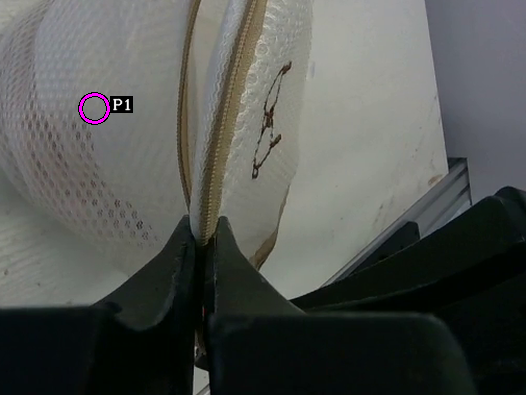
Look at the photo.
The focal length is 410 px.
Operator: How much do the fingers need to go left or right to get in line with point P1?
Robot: Left 5.1 centimeters.
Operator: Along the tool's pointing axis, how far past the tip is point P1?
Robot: ~4.7 centimeters.
